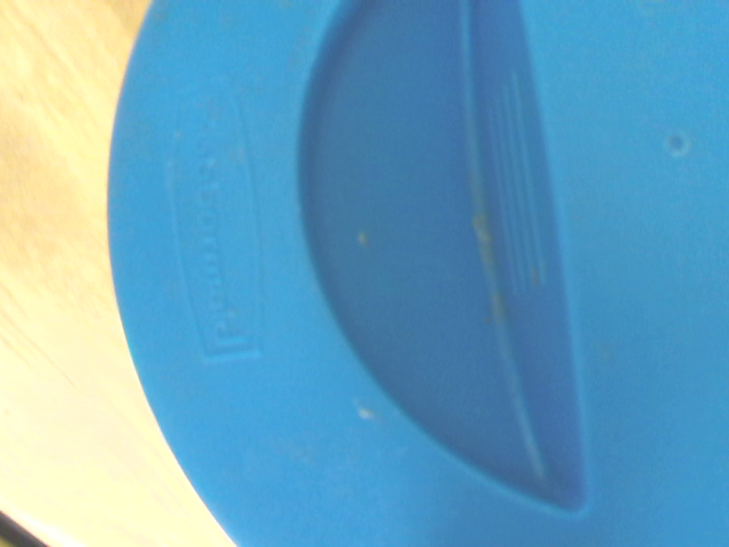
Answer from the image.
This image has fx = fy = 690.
Q1. For the log: distance between point 70,320 and point 117,481 (inches)?
A1. I get 4.2 inches.

Q2. I want the one farther from the camera, point 70,320 or point 3,48.
A2. The more distant is point 70,320.

Q3. Point 64,262 is how far from the camera (inches)?
A3. 12.7 inches from the camera.

Q4. How far does point 47,170 lie from the point of view of this shot (inches)?
A4. I'd say 11.9 inches.

Q5. Q: distance between point 3,48 and point 40,497 (inches)?
A5. Straight line: 9.7 inches.

